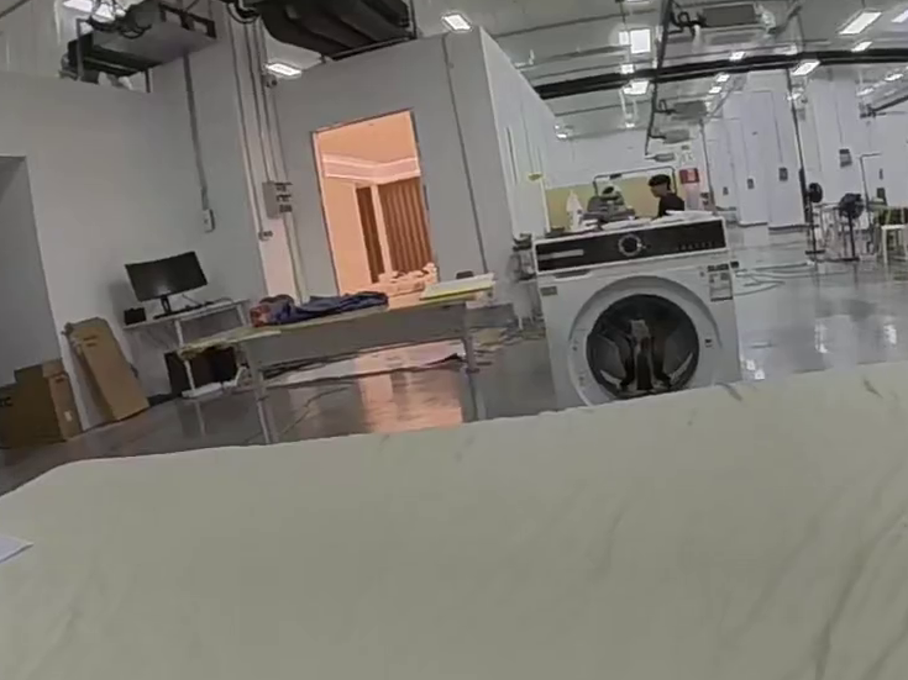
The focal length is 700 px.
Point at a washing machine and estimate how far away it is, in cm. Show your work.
Location: (635, 300)
Opposite edges: (544, 322), (732, 296)
Span in pixels = √((732 − 544)² + (322 − 296)²) = 190 px
Real span ≈ 58.2 cm
Depth = focal length × real span / span in pixels = 700 × 58.2 / 190 = 214.4 cm
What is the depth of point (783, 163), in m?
7.244
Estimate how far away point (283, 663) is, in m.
0.539
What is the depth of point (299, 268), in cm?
716.7
